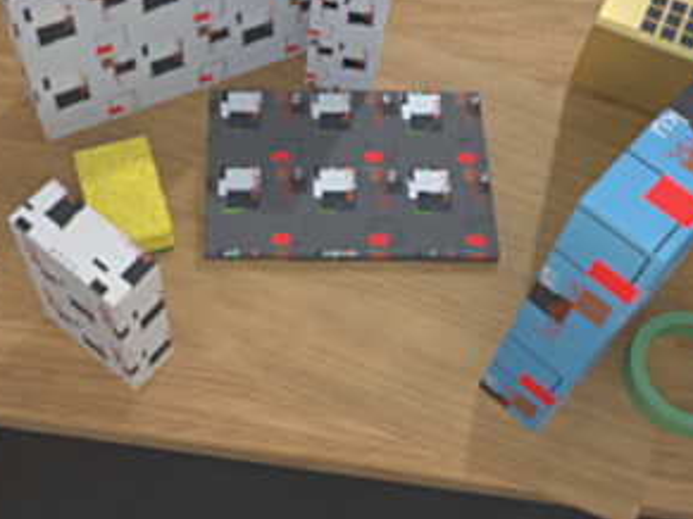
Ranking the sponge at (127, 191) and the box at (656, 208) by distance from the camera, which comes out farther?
The sponge
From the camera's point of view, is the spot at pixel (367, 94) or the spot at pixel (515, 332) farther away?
The spot at pixel (367, 94)
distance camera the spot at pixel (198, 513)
58.4 inches
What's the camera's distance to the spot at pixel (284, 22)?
36.1 inches
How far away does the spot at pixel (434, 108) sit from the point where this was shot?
37.0 inches
